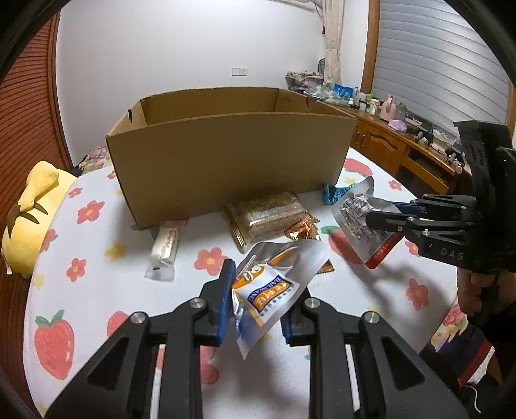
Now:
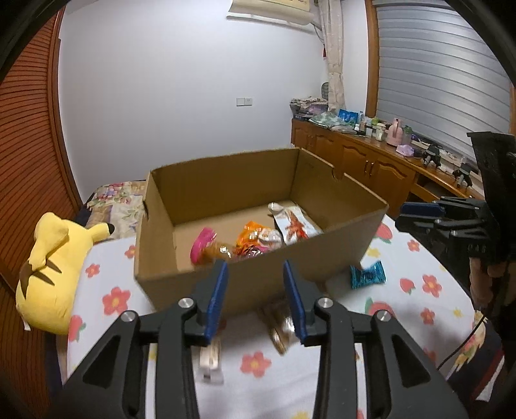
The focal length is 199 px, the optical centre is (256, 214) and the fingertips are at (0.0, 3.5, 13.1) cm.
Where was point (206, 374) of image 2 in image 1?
[156, 266]
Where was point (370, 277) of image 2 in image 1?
[344, 192]
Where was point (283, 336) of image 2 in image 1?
[245, 230]
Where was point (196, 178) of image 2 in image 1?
[181, 106]
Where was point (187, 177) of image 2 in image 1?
[172, 105]
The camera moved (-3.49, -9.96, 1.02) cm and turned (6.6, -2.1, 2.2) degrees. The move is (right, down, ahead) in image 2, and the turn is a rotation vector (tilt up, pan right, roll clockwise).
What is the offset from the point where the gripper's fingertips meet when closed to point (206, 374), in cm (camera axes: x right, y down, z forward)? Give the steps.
Same point in image 1: (156, 266)
Lens distortion: too large to triangulate
Depth ≈ 15.9 cm
Right of the camera ≈ -5.5 cm
Down from the camera ≈ 17.5 cm
From the fingertips = (right, down, depth) - fingertips = (-5.5, 17.5, 15.9) - (0.0, 3.5, 13.1) = (-5.5, 14.0, 2.8) cm
Between the fingers? no
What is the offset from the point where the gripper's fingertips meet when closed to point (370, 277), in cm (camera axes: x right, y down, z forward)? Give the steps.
Same point in image 1: (344, 192)
Lens distortion: too large to triangulate
Depth ≈ 26.2 cm
Right of the camera ≈ 17.6 cm
Down from the camera ≈ 9.8 cm
From the fingertips = (right, down, depth) - fingertips = (17.6, 9.8, 26.2) - (0.0, 3.5, 13.1) = (17.6, 6.3, 13.1) cm
Between the fingers? no
